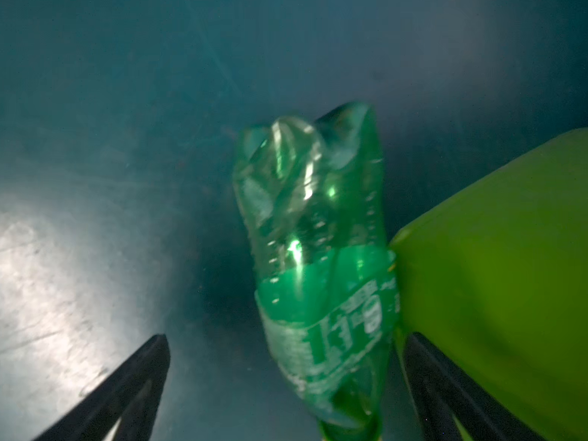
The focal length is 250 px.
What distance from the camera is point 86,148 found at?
0.099 metres

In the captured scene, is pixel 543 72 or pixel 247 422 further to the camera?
pixel 543 72

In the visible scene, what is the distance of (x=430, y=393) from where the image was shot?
0.260ft

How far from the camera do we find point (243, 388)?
0.434ft

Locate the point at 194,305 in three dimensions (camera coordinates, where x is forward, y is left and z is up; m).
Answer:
(0.119, 0.048, -0.037)

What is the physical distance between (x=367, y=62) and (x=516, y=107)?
12.6cm

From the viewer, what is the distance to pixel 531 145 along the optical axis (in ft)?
0.630

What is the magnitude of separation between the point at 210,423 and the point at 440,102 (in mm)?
214

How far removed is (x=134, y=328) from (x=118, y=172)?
0.066 metres

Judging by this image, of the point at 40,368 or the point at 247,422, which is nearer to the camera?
the point at 40,368

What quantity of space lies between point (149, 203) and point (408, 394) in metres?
0.181

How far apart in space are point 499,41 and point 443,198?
113 millimetres

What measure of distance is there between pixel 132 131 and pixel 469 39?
0.689ft

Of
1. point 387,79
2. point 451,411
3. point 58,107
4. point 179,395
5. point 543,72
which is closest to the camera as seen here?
point 451,411

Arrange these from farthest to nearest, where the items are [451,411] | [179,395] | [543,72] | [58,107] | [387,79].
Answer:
[543,72]
[387,79]
[179,395]
[58,107]
[451,411]

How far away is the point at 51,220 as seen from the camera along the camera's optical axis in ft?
0.319

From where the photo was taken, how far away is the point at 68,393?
106 millimetres

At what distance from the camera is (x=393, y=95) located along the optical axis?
148mm

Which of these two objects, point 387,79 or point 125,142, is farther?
point 387,79

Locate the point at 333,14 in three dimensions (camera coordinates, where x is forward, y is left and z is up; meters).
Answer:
(0.130, -0.021, 0.105)

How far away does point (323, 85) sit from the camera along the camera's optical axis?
0.132 meters

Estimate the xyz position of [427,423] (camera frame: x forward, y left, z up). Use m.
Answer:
(0.083, -0.040, -0.058)

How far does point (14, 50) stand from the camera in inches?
3.44
